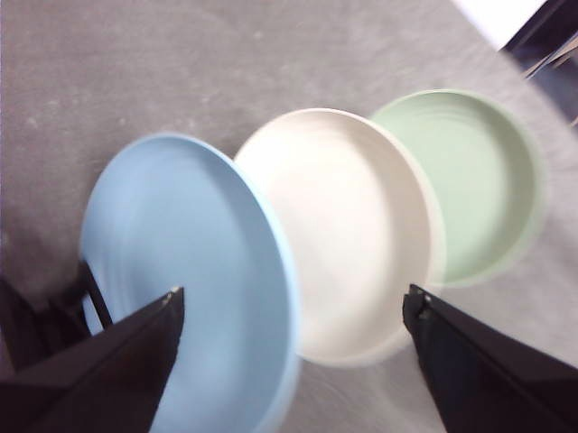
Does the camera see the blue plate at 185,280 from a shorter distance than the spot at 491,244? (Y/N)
Y.
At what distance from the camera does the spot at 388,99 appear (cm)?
62 centimetres.
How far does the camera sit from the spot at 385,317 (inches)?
12 inches.
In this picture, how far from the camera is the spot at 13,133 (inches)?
15 inches.
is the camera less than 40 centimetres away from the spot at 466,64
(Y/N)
N.
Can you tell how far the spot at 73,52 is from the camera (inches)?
18 inches.
